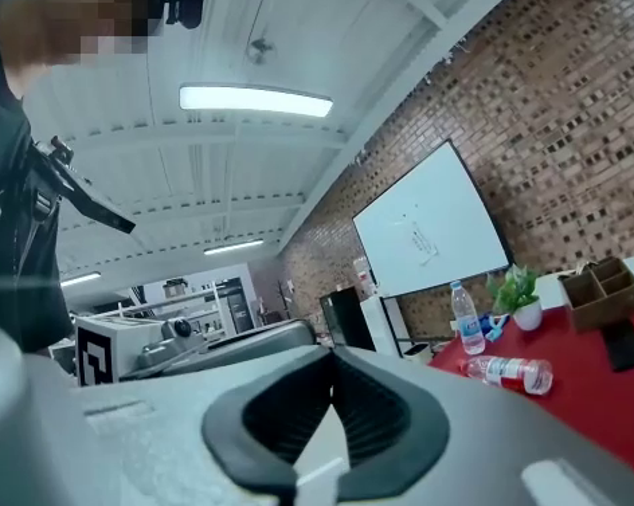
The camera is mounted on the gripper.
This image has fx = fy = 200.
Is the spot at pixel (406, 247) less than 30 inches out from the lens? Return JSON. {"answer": false}
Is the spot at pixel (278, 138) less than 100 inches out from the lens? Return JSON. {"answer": true}
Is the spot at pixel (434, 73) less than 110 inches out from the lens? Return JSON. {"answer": true}
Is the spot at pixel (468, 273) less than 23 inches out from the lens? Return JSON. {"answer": false}
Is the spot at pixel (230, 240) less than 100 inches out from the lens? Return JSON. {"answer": false}
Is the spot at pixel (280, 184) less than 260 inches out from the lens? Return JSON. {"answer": true}
